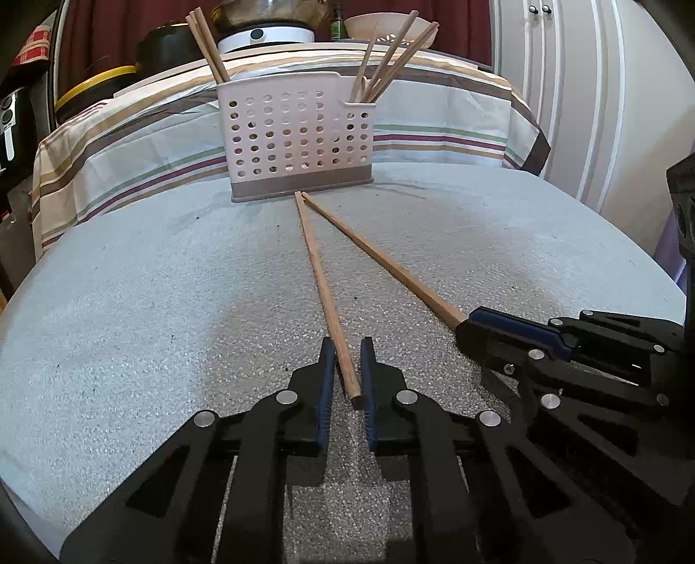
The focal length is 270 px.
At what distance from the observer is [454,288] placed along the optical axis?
6.70 inches

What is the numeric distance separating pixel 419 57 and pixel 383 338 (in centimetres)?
55.2

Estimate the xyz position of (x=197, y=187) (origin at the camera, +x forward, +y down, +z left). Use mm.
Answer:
(348, -144, 231)

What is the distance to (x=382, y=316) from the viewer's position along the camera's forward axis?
5.99 inches

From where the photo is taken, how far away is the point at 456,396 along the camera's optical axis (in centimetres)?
11.2

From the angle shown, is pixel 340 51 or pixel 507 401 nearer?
pixel 507 401

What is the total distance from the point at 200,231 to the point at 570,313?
333 millimetres

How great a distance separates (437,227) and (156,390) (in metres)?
0.250

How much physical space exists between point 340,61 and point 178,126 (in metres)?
0.327

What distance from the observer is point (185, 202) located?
0.301 metres

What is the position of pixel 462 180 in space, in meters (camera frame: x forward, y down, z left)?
(0.360, -0.152, -0.173)

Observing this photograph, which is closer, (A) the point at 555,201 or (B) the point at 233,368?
(B) the point at 233,368

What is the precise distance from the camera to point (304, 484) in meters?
0.082

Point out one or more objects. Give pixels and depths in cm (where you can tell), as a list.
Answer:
- striped cloth (434,126): 47.7 cm
- white cabinet (586,87)
- white perforated utensil holder (300,139): 27.2 cm

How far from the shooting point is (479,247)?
212 millimetres

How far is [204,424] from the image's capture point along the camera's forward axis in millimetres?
61

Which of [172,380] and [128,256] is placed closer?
[172,380]

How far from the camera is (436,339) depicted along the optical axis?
0.139m
